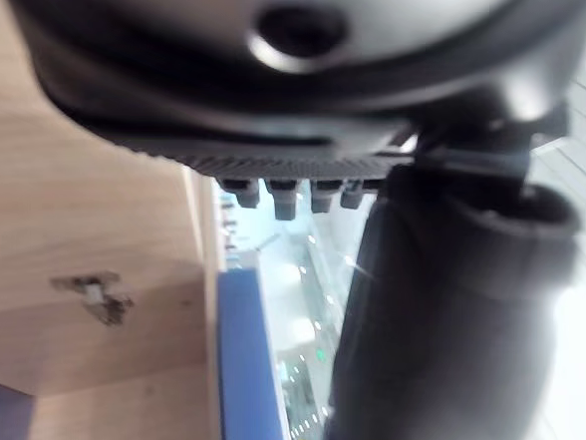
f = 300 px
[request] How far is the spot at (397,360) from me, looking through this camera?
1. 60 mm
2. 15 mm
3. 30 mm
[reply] 1. 60 mm
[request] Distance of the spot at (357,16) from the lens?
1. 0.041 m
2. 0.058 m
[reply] 1. 0.041 m
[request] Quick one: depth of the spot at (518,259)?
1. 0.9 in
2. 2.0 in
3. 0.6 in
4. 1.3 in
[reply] 2. 2.0 in
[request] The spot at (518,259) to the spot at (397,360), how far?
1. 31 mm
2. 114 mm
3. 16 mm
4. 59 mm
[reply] 1. 31 mm
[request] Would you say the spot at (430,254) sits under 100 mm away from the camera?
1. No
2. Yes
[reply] 2. Yes
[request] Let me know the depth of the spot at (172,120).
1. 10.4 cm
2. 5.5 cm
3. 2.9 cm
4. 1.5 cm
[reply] 2. 5.5 cm
